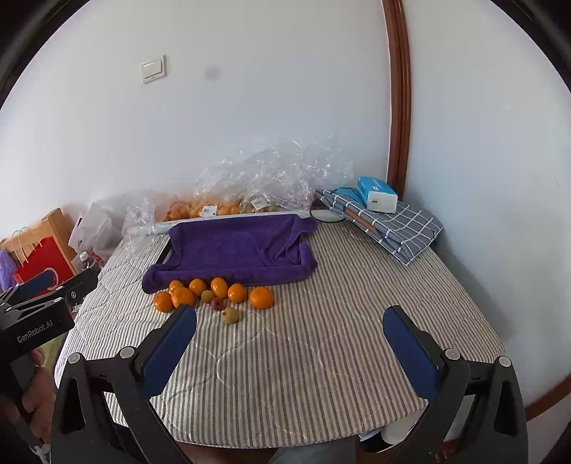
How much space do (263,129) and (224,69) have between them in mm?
246

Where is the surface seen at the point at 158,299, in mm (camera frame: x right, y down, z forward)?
(-246, 107, 349)

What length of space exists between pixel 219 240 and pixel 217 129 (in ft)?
1.174

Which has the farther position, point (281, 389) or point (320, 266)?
point (320, 266)

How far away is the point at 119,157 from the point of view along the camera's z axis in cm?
57.5

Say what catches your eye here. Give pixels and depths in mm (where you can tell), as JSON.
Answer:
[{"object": "small red fruit", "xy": [217, 304], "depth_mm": 366}, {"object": "yellowish fruit", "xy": [230, 315], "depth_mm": 341}, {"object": "blue tissue pack", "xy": [377, 195], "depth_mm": 552}, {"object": "purple towel", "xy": [239, 250], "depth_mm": 506}, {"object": "folded checked cloth", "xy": [393, 225]}]

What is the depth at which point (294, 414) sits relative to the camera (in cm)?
22.2

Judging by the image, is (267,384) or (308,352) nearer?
(267,384)

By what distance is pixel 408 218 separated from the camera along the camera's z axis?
0.558 metres

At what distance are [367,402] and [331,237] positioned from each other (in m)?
0.393

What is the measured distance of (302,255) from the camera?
44.9 cm

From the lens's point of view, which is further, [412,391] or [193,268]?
[193,268]

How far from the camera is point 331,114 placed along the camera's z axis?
61.7 cm

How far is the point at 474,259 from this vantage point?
1.354 feet

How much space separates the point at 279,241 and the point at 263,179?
0.232 metres

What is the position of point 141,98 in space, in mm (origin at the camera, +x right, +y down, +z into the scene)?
(-491, -476, 484)

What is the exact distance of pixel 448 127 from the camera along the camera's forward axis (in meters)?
0.423

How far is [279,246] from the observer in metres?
0.508
